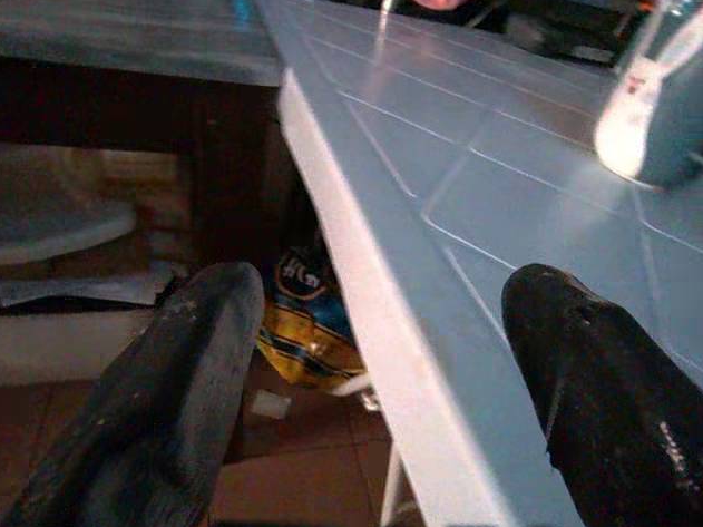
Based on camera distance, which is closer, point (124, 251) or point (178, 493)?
point (178, 493)

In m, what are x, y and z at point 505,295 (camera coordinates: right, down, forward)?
(0.035, 0.007, 0.102)

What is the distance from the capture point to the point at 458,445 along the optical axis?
0.385ft

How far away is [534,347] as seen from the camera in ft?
0.281

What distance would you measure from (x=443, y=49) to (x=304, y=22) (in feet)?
0.501

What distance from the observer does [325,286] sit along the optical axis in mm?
756

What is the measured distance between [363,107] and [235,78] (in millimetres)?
104

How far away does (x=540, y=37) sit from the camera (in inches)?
22.58

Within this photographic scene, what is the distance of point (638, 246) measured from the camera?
0.739 feet

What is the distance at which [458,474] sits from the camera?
0.116 metres

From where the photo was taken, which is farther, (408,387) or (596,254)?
(596,254)

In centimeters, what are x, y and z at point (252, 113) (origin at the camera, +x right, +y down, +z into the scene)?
(-7.6, -11.6, 34.6)

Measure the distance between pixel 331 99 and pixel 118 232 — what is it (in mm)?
628

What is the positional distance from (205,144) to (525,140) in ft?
0.795

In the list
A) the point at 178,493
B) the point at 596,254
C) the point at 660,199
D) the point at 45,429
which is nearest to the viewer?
the point at 178,493

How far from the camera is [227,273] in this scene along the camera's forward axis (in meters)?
0.088

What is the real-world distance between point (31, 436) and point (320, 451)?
0.482 meters

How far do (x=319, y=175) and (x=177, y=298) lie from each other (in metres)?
0.173

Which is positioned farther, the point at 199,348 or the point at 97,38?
the point at 97,38

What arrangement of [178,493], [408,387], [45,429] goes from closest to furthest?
[178,493], [408,387], [45,429]

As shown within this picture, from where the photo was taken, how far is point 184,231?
83.6cm

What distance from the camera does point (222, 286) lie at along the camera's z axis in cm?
8.2

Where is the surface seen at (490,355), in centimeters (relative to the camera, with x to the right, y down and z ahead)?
(4.4, 2.9, 14.2)
